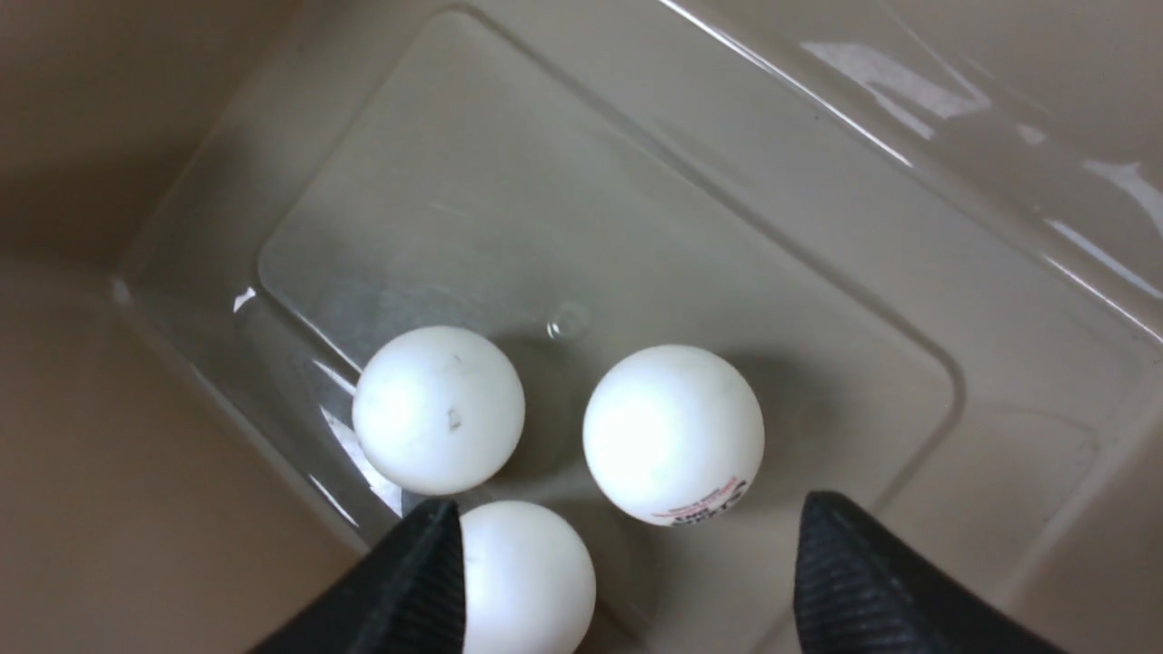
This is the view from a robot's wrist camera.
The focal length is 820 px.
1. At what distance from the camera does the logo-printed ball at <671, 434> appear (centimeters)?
About 16.9 cm from the camera.
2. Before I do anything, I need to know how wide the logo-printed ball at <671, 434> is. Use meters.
I'd estimate 0.038 m.
